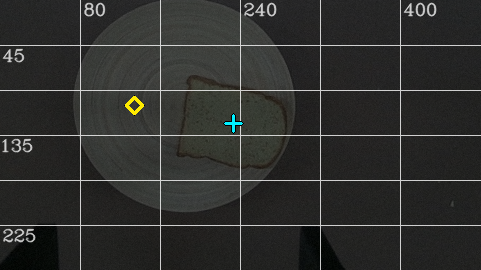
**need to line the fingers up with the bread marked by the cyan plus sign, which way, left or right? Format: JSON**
{"result": "right"}

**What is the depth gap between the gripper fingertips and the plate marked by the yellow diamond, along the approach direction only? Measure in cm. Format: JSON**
{"result_cm": 40.8}

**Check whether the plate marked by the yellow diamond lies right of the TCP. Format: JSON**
{"result": false}

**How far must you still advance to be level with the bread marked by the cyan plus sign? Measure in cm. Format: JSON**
{"result_cm": 38.4}

